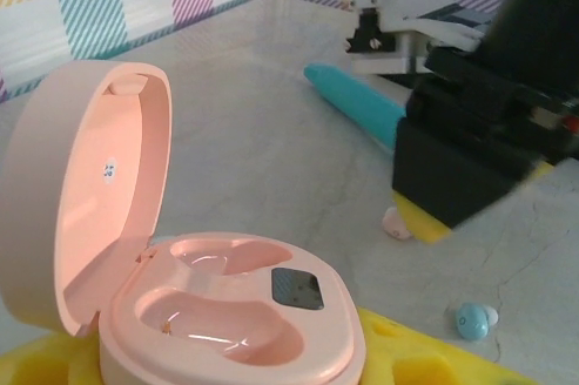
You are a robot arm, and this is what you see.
Is the teal earbud seen at (472, 321) farther from the camera than the pink case seen at (227, 333), or is it the other way around?
the teal earbud
how far away is the teal strip seen at (355, 99) from the pink case seen at (227, 333)
~38.9 centimeters
Quick check: width of the teal earbud seen at (472, 321)?
~2.6 centimeters
Report the depth value at the teal strip seen at (355, 99).
~42.8 centimeters
